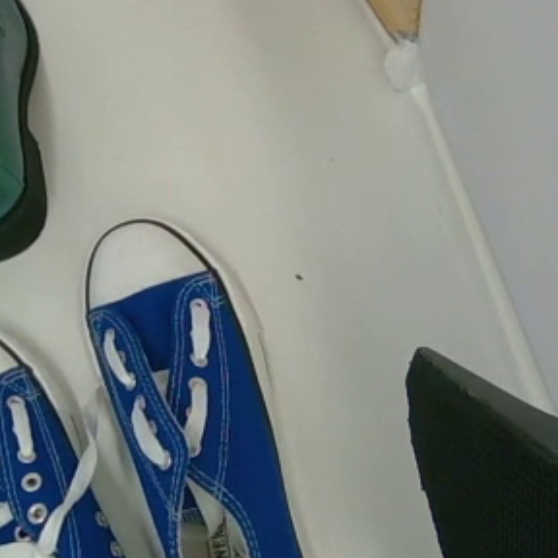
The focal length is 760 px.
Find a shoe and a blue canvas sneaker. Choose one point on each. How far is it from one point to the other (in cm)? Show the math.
Shoe: at (175, 332), depth ≈ 39.6 cm
Blue canvas sneaker: at (31, 541), depth ≈ 35.7 cm
Difference across the image ≈ 11.7 cm
Depth difference = 39.6 - 35.7 = 3.9 cm
Total distance = sqrt(difference across the image^2 + depth difference^2) = sqrt(11.7^2 + 3.9^2) = 12.3 cm
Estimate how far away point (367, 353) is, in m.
0.422
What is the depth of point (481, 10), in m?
0.351
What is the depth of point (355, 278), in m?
0.442
